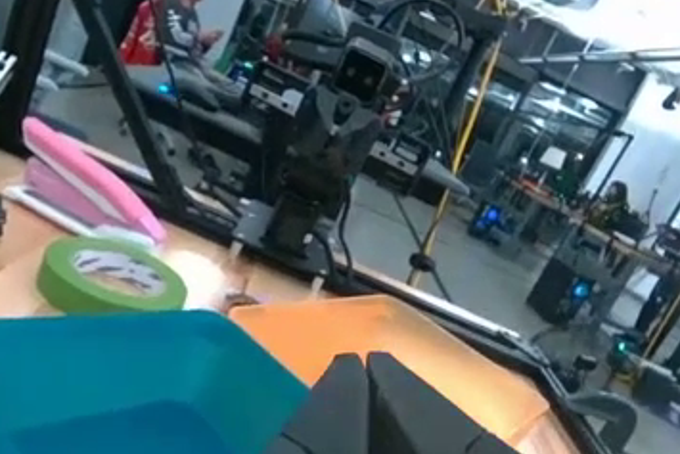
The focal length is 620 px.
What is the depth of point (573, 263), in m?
4.32
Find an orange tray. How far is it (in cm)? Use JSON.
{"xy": [309, 330], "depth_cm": 53.4}
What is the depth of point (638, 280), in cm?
409.0
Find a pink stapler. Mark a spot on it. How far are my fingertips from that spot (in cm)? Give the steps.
Where the fingertips would meet: pixel (367, 380), depth ≈ 10.9 cm
Pink stapler: pixel (71, 190), depth ≈ 59.3 cm
Forward = object depth - fingertip depth = 59.3 - 10.9 = 48.4 cm
Right of the fingertips ≈ -23.5 cm
Down from the fingertips ≈ -9.9 cm
Distance = sqrt(forward^2 + right^2 + down^2) = sqrt(48.4^2 + (-23.5)^2 + (-9.9)^2) = 54.7 cm
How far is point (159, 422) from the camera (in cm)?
39.7
